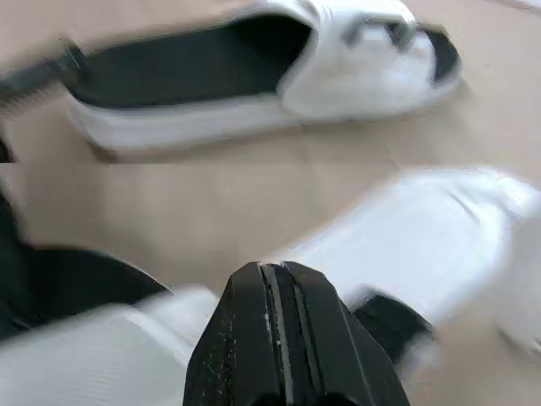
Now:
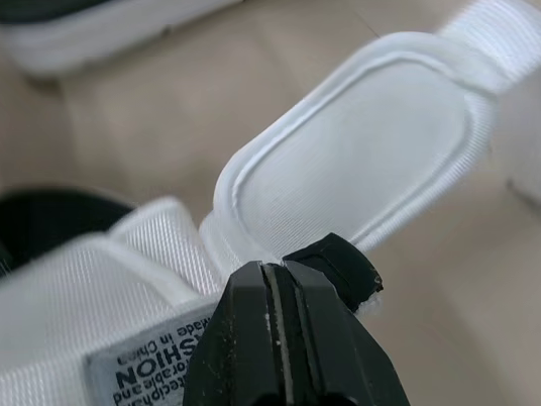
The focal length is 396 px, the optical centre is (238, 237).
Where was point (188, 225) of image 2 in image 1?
hidden
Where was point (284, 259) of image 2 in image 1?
hidden
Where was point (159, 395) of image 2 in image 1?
out of view
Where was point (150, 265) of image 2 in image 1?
hidden
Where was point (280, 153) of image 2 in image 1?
hidden
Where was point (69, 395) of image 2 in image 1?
out of view
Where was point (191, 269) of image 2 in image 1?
hidden
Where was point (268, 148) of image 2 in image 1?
hidden
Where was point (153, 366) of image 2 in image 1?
out of view
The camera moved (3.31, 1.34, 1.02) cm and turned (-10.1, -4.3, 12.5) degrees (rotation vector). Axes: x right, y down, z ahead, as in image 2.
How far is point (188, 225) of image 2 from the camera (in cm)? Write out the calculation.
Same point in image 1: hidden, so can't triangulate
Depth ≈ 13.0 cm
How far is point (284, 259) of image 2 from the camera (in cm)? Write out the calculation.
Same point in image 1: hidden, so can't triangulate
Depth ≈ 11.0 cm
